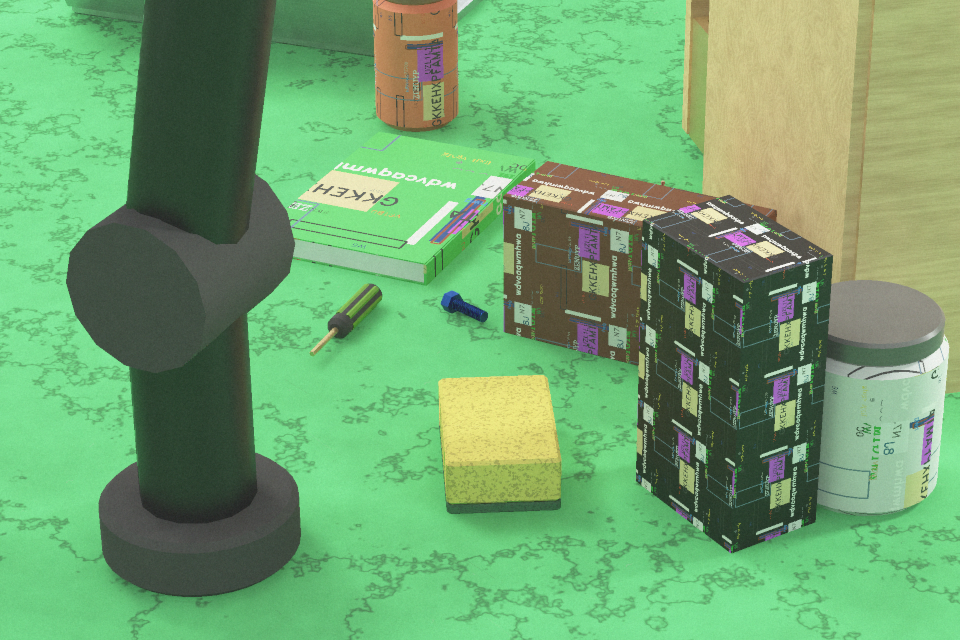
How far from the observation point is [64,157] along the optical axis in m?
1.89

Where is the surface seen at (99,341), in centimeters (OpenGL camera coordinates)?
(-20.1, -1.1, -131.1)

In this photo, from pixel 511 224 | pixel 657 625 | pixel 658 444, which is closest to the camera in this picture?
pixel 657 625

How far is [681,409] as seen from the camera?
1.40 metres

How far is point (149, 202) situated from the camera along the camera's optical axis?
1.27 meters

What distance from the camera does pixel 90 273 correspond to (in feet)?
4.24

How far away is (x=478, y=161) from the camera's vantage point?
1.83m

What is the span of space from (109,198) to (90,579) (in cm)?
50.4

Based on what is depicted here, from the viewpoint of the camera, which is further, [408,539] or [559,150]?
[559,150]

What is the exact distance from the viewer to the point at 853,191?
4.845ft

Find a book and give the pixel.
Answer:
[403, 206]

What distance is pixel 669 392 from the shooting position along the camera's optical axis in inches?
55.37

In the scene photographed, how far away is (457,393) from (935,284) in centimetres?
30.0

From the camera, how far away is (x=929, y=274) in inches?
59.52

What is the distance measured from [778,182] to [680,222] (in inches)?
9.20

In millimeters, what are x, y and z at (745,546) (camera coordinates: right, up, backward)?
(150, -128, -1399)

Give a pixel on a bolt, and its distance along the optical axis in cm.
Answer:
(458, 304), 164.9 cm

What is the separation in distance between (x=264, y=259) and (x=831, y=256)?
12.04 inches

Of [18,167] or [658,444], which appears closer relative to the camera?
[658,444]
